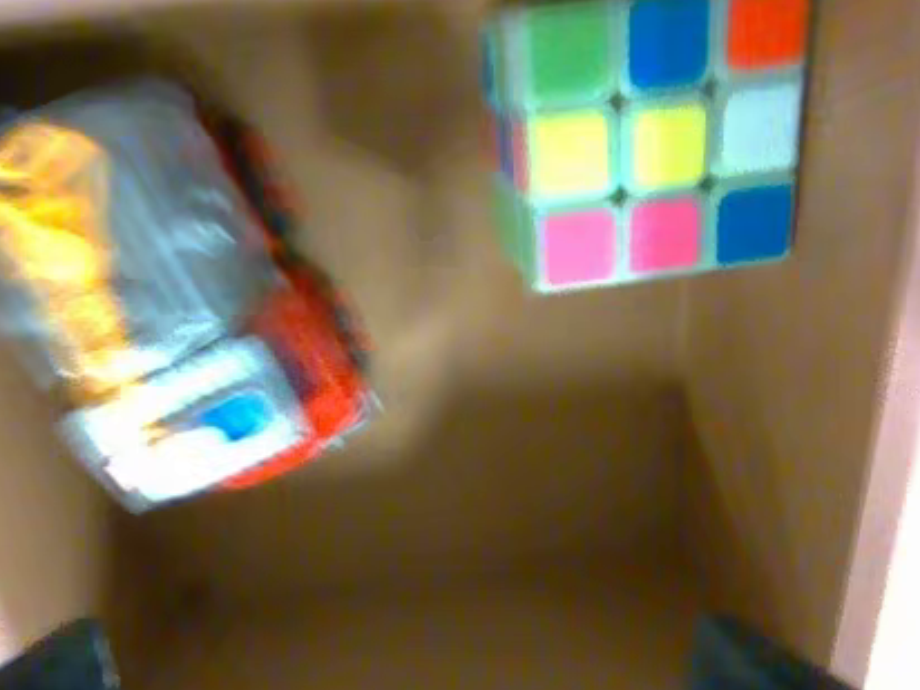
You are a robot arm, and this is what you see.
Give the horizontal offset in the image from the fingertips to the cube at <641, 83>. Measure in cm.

4.5 cm right

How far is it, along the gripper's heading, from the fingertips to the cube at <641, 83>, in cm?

8.1 cm

